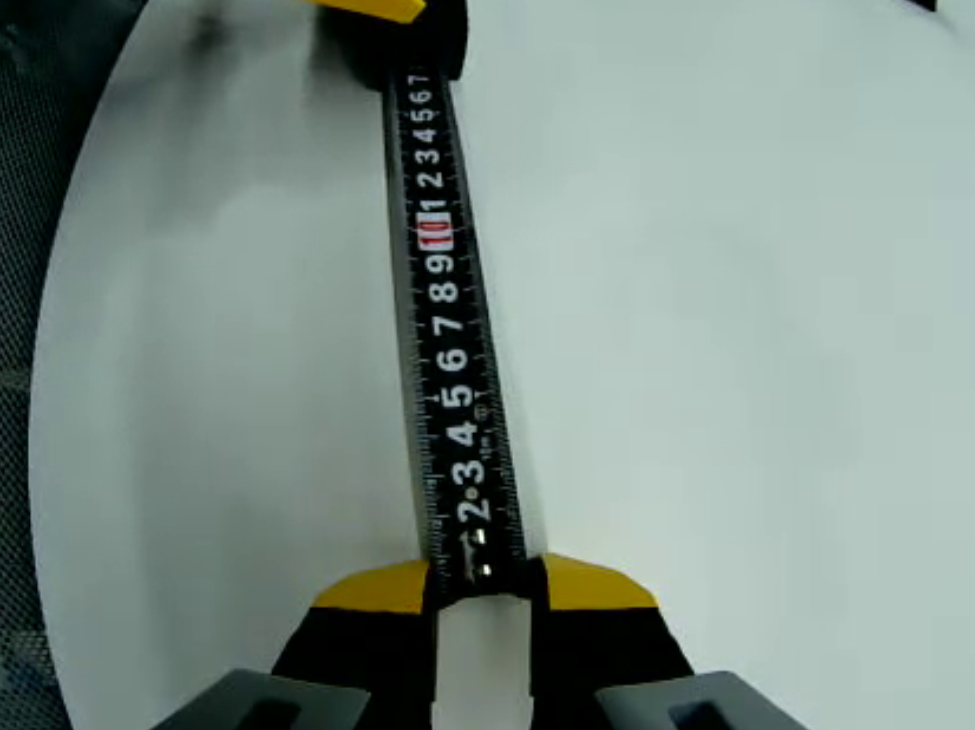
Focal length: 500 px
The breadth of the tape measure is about 2.3 cm.
